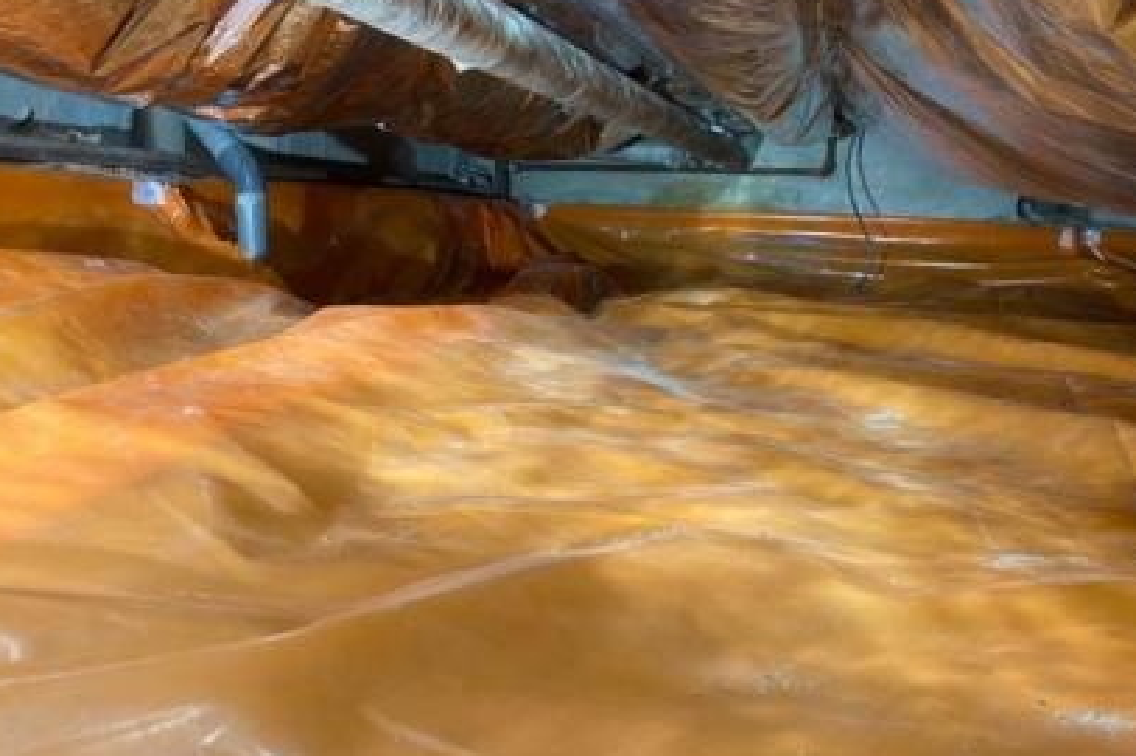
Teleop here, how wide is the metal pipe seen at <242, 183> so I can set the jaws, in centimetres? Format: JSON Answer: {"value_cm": 7}
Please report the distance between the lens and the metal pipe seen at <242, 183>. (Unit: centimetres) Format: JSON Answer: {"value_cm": 413}
